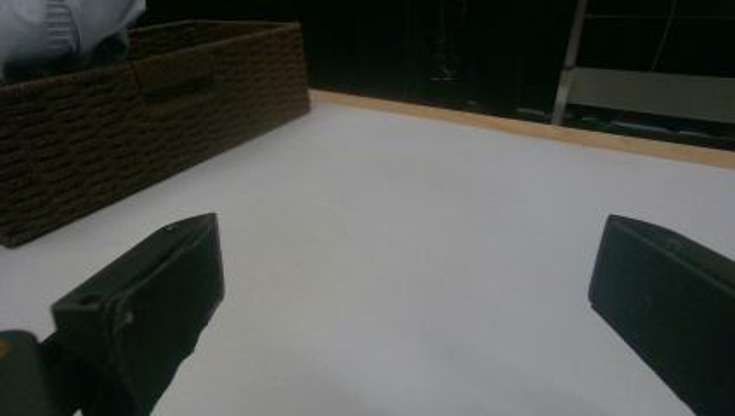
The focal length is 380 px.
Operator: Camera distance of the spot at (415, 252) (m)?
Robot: 0.282 m
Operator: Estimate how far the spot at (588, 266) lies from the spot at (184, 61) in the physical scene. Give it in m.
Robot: 0.408 m
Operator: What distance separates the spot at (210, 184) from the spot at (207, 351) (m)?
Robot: 0.212 m
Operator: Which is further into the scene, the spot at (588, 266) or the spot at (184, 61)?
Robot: the spot at (184, 61)
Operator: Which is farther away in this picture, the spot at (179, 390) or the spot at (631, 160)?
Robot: the spot at (631, 160)
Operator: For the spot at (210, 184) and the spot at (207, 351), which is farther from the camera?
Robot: the spot at (210, 184)
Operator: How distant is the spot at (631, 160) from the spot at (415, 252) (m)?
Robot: 0.262 m
